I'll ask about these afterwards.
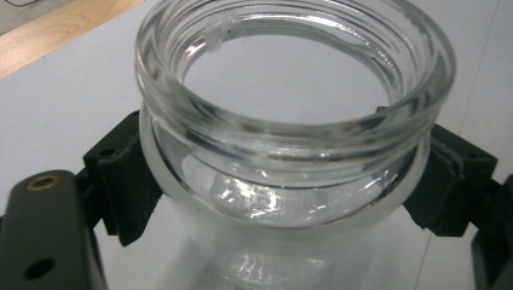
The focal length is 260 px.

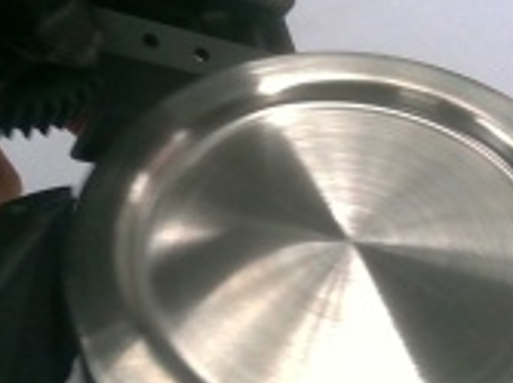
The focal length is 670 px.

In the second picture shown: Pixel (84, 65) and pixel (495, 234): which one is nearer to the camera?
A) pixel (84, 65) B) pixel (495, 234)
B
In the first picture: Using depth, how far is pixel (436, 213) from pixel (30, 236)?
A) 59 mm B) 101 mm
B
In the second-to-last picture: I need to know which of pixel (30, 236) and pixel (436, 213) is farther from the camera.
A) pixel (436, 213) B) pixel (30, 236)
A
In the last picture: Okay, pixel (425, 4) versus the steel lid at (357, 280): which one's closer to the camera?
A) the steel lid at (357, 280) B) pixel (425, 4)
A
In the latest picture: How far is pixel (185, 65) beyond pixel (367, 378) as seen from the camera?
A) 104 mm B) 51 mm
B
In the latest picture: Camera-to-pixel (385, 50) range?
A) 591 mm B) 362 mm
B
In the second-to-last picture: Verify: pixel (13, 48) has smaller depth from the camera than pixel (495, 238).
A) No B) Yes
A
